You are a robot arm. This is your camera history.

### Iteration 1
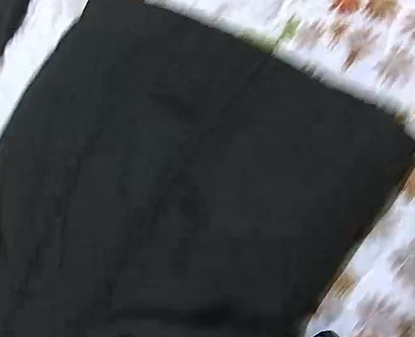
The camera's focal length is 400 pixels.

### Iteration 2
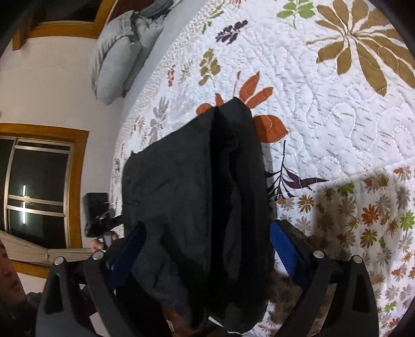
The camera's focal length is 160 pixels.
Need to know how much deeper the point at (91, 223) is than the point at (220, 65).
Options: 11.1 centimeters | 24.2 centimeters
11.1 centimeters
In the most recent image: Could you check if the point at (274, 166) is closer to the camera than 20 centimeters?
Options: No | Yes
Yes
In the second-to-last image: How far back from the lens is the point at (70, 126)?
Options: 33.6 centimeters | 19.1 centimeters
19.1 centimeters
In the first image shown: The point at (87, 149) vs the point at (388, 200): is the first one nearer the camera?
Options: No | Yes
No
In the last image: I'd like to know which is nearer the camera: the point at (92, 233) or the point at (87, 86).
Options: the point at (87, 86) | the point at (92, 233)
the point at (92, 233)
